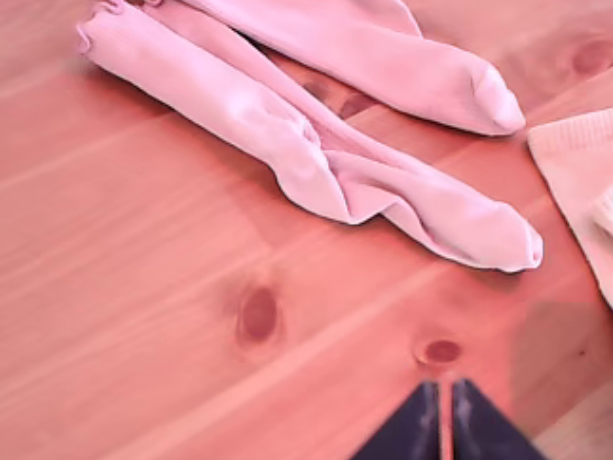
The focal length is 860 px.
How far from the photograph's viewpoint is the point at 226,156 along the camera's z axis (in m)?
0.430

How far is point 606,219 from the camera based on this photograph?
1.334 ft

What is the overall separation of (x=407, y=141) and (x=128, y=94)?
0.466 feet

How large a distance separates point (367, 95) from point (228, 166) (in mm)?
87

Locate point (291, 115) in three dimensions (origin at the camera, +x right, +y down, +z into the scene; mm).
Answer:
(-7, -55, 417)

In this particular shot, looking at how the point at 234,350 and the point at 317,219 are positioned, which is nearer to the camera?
the point at 234,350

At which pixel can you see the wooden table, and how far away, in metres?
[46, 306], 0.381 metres

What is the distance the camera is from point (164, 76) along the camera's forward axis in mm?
425

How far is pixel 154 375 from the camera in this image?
0.369 meters

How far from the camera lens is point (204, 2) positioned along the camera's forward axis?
460 millimetres

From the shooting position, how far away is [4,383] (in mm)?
363

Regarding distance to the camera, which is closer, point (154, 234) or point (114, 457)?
point (114, 457)

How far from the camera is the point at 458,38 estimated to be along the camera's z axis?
0.488 meters

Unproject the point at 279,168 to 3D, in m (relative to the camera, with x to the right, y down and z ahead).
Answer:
(-0.012, -0.029, 0.409)

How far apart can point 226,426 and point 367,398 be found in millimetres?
60

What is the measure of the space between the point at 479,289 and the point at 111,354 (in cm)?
16.8

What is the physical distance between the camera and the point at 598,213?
40.9 centimetres
